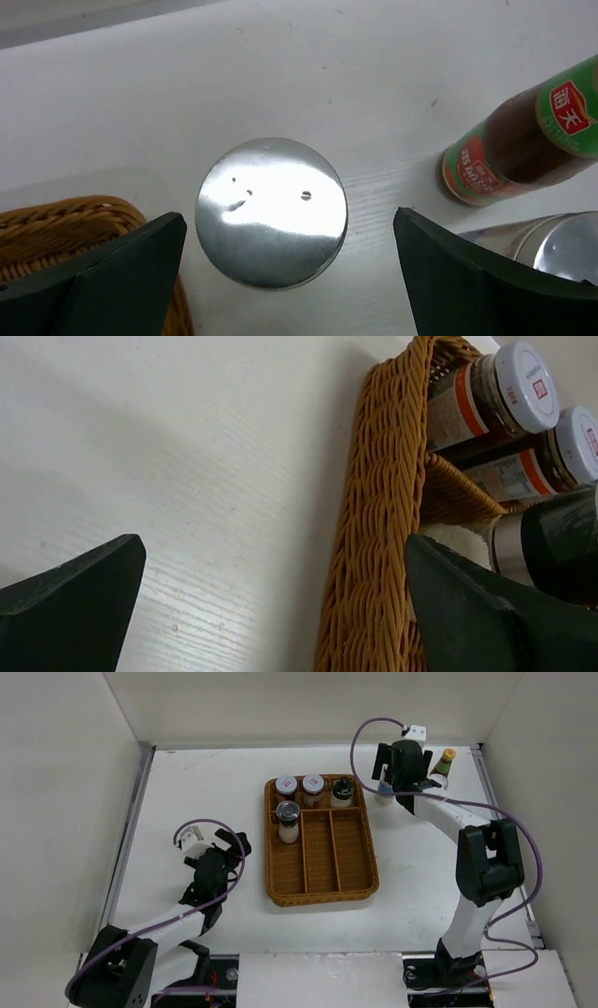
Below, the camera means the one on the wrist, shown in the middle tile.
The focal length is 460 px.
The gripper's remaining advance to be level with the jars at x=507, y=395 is 0.142 m.
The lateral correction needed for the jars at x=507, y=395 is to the right.
